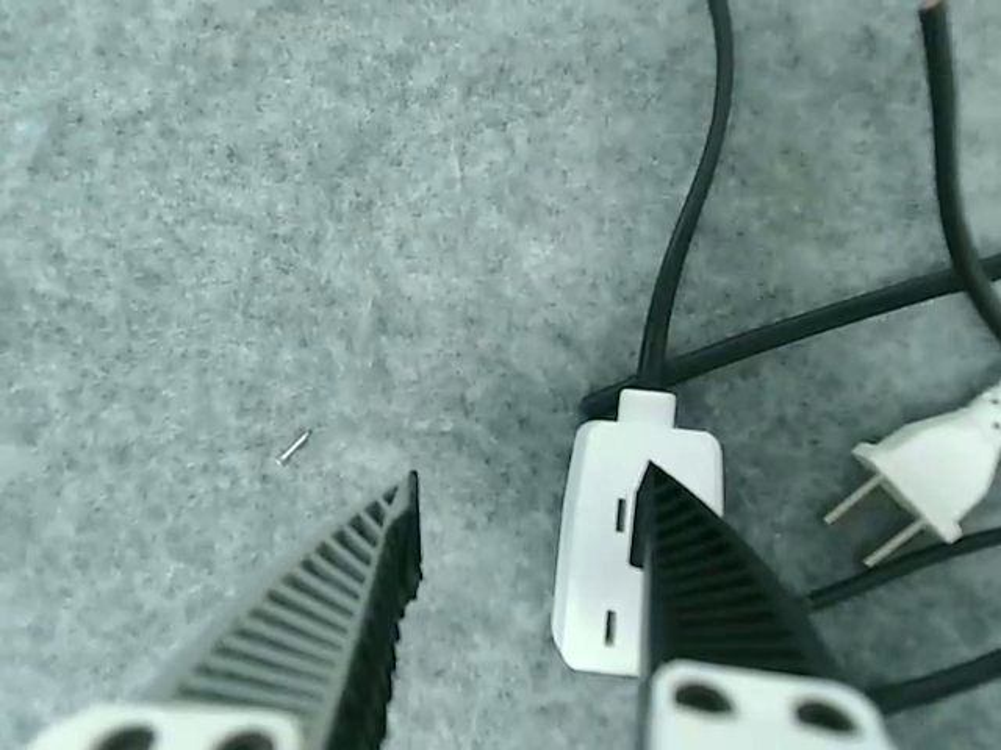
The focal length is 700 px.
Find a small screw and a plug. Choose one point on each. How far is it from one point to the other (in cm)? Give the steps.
Small screw: pixel (290, 452), depth ≈ 16.1 cm
Plug: pixel (936, 464), depth ≈ 14.5 cm
Gap across the image ≈ 13.7 cm
Depth gap = 16.1 − 14.5 = 1.6 cm
Distance = √(gap across the image² + depth gap²) = √(13.7² + 1.6²) = 13.8 cm
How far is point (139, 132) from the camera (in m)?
0.168
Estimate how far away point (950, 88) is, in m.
0.162
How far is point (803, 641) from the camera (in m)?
0.081
